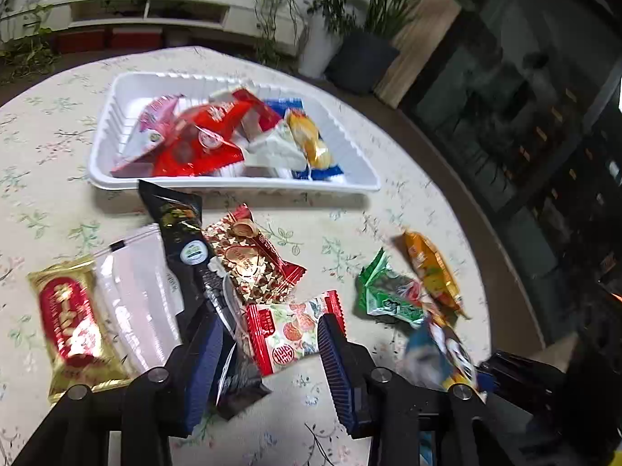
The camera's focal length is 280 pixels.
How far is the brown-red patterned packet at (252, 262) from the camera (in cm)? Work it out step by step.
Real span ≈ 7.9 cm
Endpoints: (216, 223), (285, 298)
Apparent span = sqrt((285 - 216)^2 + (298 - 223)^2) = 102 px
Depth = focal length * real span / apparent span = 280 * 7.9 / 102 = 21.7 cm
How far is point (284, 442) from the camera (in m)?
0.154
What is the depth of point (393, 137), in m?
1.787
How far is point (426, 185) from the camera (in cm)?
41.2
